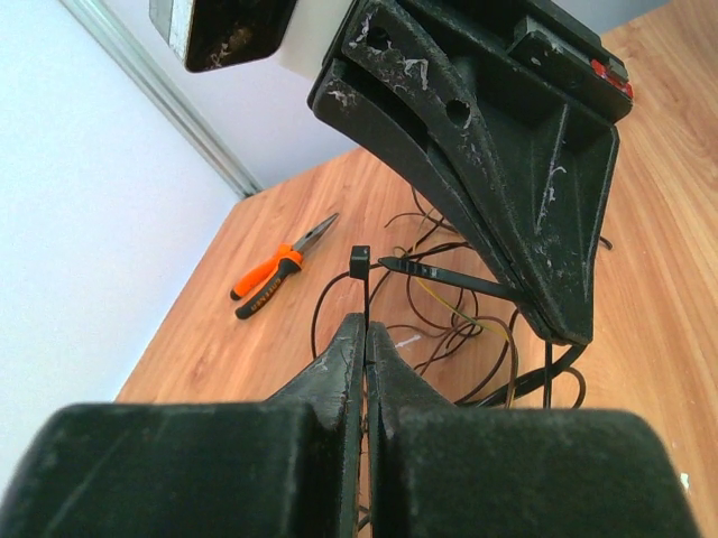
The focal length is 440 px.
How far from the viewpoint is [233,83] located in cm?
69.7

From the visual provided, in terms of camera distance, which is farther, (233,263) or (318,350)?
(233,263)

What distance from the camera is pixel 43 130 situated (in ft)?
1.839

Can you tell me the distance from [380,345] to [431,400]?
0.037 m

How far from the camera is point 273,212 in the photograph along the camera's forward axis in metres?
0.663

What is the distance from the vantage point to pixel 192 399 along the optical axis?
1.450ft

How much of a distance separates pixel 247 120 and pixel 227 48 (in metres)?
0.635

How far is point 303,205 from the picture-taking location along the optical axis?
61.7 cm

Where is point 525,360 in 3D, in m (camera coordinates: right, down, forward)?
(0.099, 0.054, 0.270)

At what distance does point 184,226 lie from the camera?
2.322ft

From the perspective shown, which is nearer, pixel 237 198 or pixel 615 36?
pixel 615 36

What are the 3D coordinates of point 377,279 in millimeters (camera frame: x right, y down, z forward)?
(11, 6, 409)

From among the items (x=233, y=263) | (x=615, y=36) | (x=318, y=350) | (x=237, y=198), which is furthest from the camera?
(x=237, y=198)

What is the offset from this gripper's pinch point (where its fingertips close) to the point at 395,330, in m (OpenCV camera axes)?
(0.024, 0.027, 0.202)

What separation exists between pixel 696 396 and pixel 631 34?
0.412m

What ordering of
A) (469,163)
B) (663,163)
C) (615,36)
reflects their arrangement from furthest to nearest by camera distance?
(615,36)
(663,163)
(469,163)

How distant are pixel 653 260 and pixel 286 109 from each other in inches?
23.46

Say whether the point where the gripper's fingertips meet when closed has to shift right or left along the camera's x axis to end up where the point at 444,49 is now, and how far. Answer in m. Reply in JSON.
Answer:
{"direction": "right", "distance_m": 0.026}

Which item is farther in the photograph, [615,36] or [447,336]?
[615,36]

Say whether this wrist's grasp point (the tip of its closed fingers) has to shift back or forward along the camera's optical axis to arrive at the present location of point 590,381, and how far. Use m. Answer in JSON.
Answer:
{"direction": "forward", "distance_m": 0.090}

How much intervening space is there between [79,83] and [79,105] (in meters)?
0.037

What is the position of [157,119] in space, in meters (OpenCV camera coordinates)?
(-0.345, -0.255, 0.719)

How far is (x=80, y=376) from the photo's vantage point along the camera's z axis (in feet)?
1.721

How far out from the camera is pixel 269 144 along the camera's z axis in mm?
766

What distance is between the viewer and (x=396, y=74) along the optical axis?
0.443 ft

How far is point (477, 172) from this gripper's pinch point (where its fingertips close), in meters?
0.063

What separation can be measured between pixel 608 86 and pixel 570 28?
0.076ft
